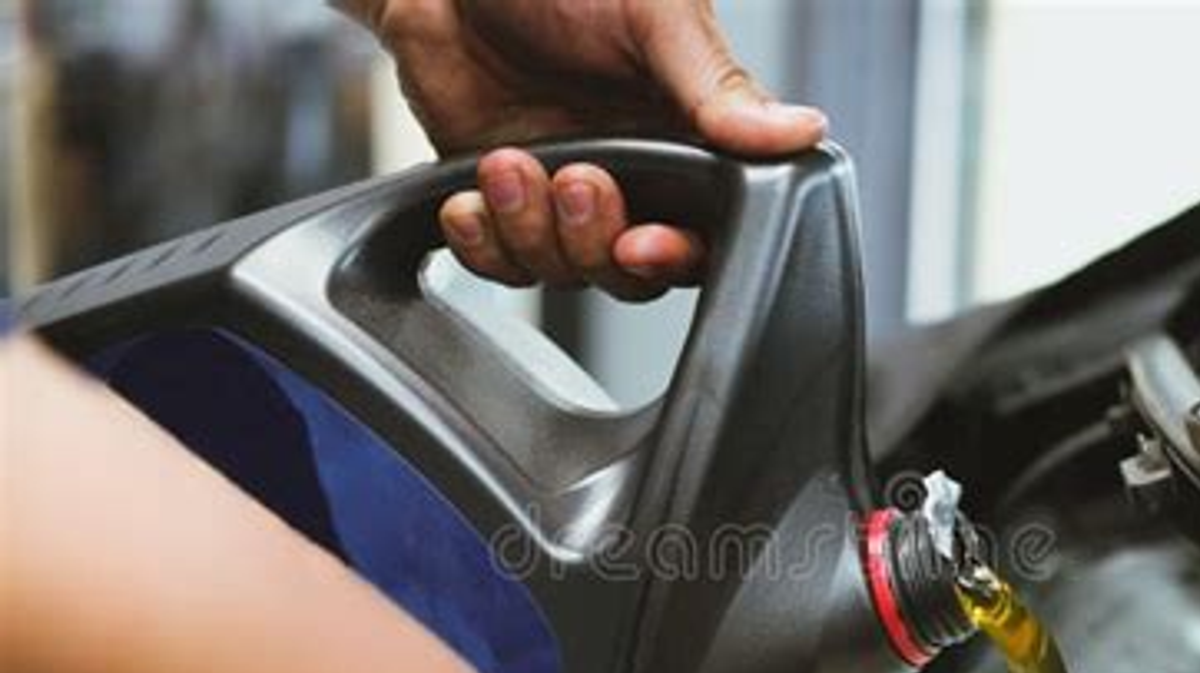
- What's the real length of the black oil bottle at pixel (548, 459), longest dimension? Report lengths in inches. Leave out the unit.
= 10.5
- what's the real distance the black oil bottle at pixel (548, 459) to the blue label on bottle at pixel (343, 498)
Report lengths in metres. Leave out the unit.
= 0.059
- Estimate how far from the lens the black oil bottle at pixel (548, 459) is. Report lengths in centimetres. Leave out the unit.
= 83.0
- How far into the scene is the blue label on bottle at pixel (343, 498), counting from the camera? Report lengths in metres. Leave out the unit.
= 0.824
